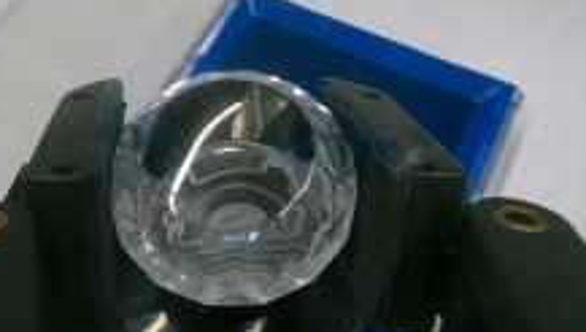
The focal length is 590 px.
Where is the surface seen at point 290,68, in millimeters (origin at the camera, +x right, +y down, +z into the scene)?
(-1, -27, 166)

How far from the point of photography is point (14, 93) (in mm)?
173

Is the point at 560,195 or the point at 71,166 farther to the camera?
the point at 560,195

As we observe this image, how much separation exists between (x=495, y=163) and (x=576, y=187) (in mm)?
22

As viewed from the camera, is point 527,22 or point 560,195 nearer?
point 560,195

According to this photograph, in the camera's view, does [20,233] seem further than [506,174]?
No

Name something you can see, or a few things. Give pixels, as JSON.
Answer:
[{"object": "stamp", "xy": [233, 198]}]

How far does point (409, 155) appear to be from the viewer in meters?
0.087

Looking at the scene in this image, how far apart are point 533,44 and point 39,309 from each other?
17.7 centimetres

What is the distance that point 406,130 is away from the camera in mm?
95

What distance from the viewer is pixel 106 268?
0.269ft

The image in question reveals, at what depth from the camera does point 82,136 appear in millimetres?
86

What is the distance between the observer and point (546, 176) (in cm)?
17.4

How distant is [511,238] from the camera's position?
79 millimetres

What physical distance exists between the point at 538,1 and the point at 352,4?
0.059 meters

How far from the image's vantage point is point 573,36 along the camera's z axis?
7.81 inches

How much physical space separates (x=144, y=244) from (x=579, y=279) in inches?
2.19

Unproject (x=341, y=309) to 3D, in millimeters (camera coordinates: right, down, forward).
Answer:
(8, 25, 107)
